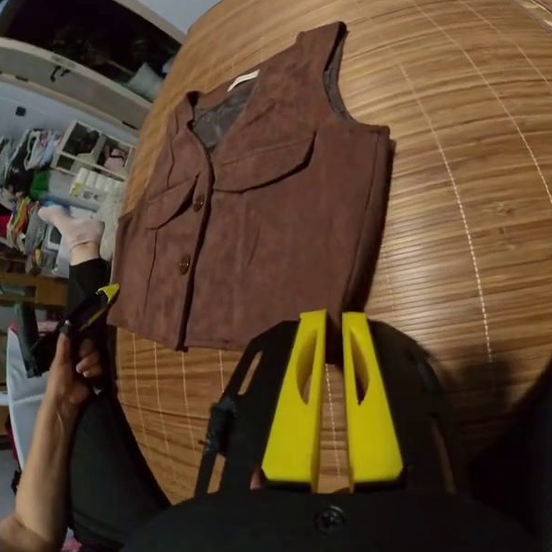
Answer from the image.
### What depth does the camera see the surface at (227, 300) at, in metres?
about 0.297 m

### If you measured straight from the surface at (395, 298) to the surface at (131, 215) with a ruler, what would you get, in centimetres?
about 51.3 cm

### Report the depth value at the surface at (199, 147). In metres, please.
about 0.393 m

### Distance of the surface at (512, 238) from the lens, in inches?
about 5.8 in

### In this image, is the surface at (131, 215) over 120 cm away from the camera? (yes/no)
no

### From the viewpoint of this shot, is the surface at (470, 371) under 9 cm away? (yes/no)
no

